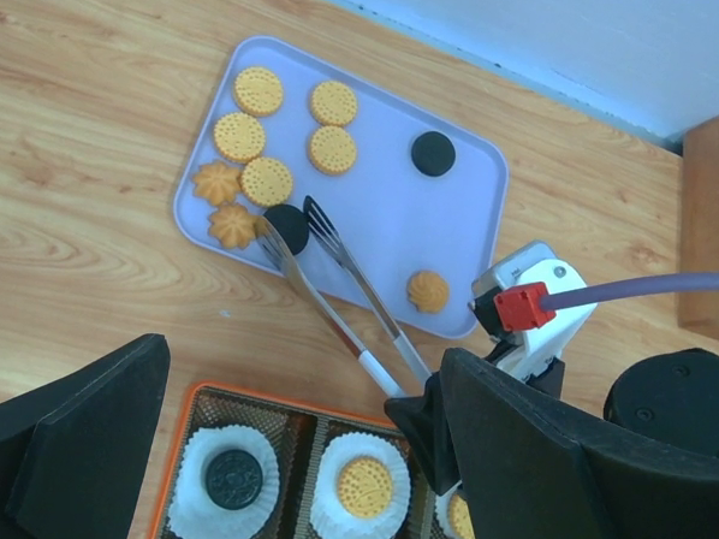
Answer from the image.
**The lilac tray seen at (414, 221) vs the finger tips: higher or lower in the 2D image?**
higher

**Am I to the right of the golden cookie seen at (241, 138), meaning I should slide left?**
yes

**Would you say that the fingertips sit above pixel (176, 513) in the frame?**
yes

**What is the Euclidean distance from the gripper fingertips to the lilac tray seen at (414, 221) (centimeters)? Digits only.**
39.2

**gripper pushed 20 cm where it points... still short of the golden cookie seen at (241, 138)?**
yes

